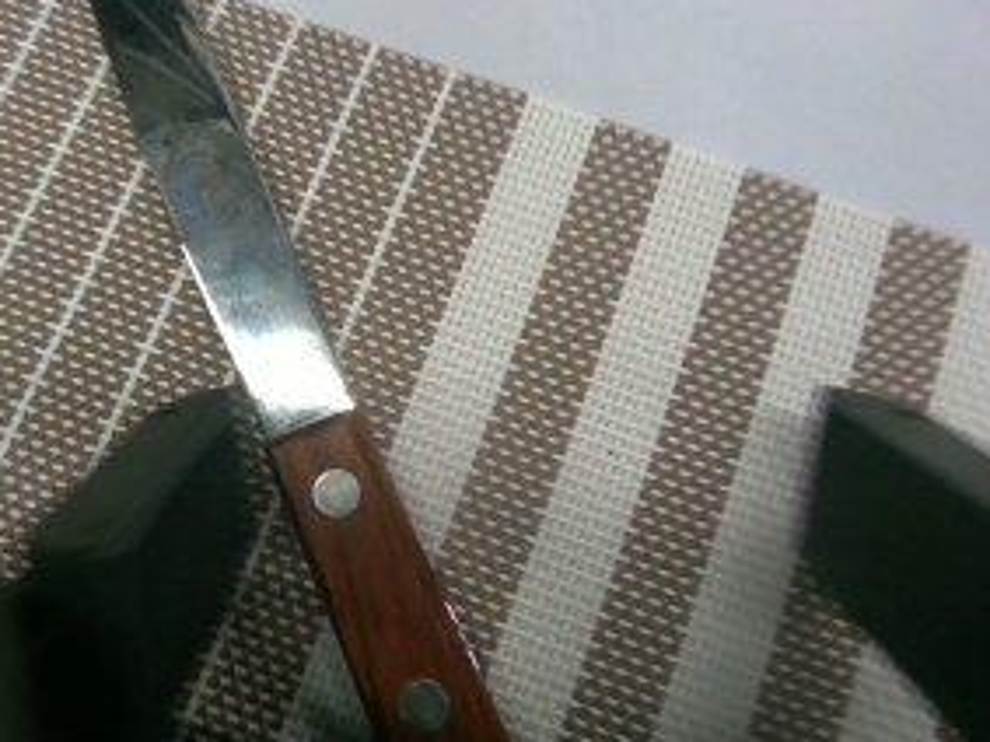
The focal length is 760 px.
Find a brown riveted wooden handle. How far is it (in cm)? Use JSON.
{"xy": [400, 638], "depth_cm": 8.9}
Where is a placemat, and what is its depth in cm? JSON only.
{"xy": [599, 295], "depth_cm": 10.9}
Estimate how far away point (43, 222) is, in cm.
11.2
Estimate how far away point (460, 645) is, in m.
0.088
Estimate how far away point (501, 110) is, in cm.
11.4
